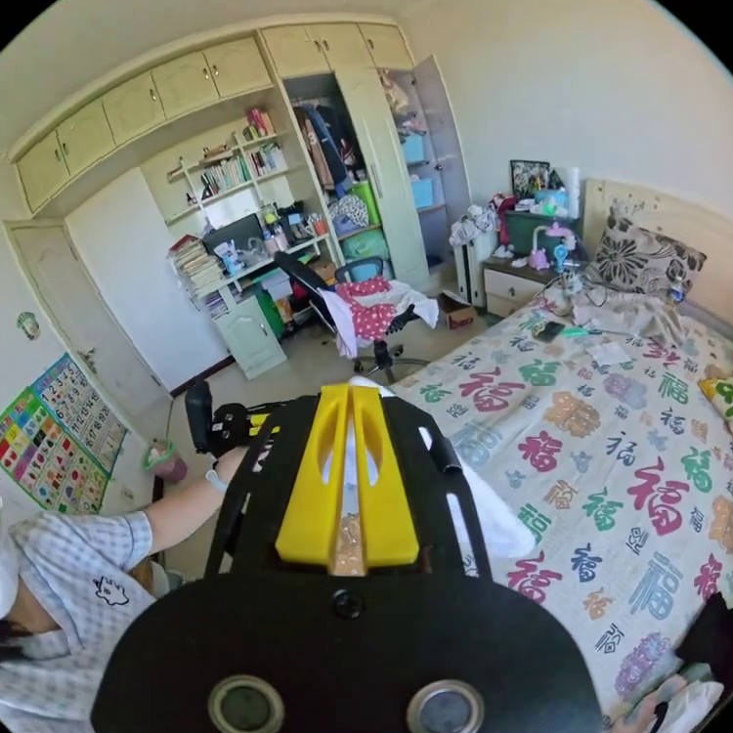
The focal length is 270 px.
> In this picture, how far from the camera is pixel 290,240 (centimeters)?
224.2
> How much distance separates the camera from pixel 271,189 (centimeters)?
228.2
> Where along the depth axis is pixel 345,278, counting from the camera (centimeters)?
178.7
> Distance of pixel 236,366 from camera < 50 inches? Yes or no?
No.
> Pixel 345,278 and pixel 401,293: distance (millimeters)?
426
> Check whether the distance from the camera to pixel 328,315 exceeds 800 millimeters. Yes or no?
Yes.
